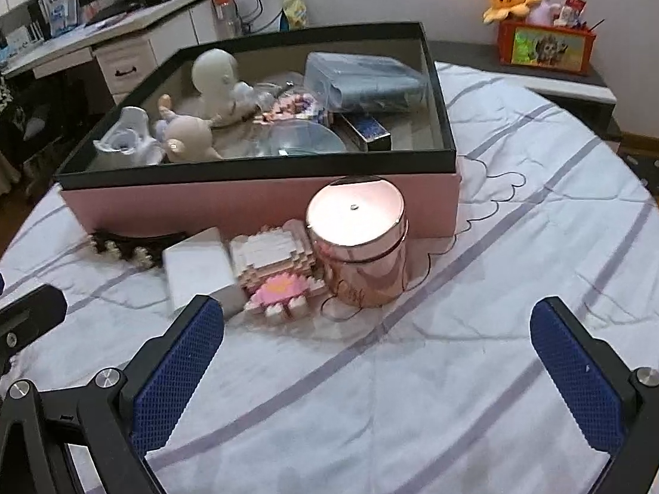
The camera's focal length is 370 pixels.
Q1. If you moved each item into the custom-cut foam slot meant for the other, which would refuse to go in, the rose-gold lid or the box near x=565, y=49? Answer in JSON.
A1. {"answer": "the box"}

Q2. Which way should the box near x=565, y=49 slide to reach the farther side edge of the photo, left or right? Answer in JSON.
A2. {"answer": "left"}

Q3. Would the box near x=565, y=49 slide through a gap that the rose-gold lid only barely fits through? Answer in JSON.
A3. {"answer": "no"}

